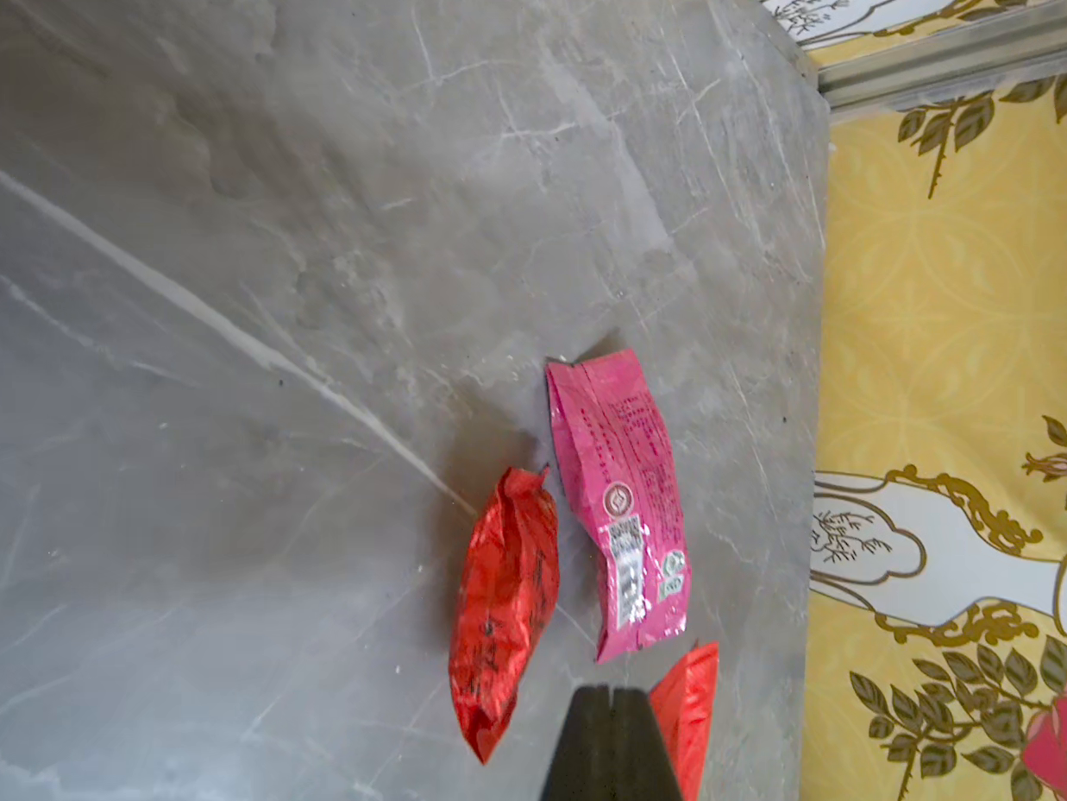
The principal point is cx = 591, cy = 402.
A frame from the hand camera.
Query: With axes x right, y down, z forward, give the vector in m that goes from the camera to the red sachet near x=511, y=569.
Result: (-0.031, 0.059, 0.210)
